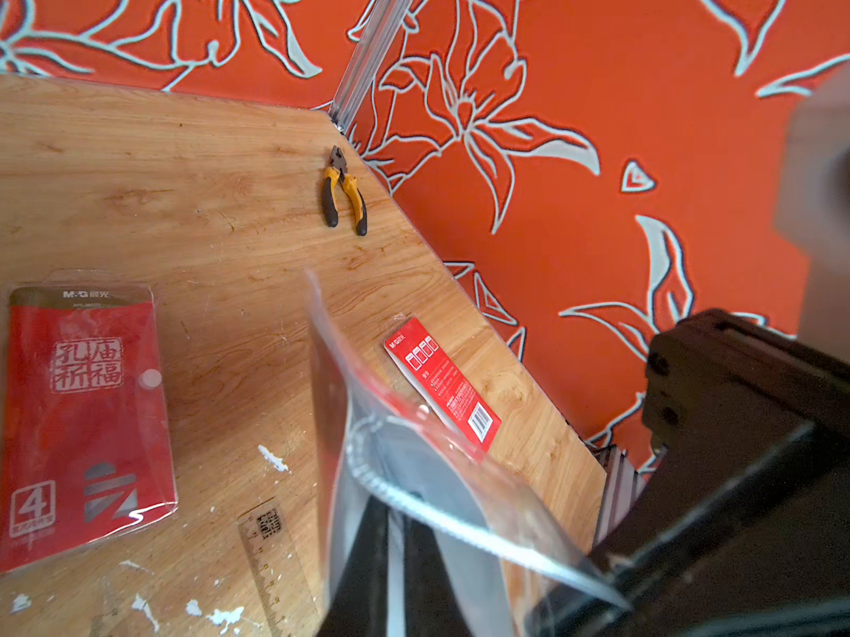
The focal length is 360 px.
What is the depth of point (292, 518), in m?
0.26
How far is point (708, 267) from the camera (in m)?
0.44
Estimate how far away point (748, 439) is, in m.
0.09
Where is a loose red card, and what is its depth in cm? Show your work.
Position in the image: (441, 386)
Endpoints: (395, 328), (491, 444)
Apparent span = sqrt((491 - 395)^2 + (444 - 328)^2) = 151 px
True span: about 16.5 cm
Depth = focal length * true span / apparent span = 360 * 16.5 / 151 = 39.3 cm
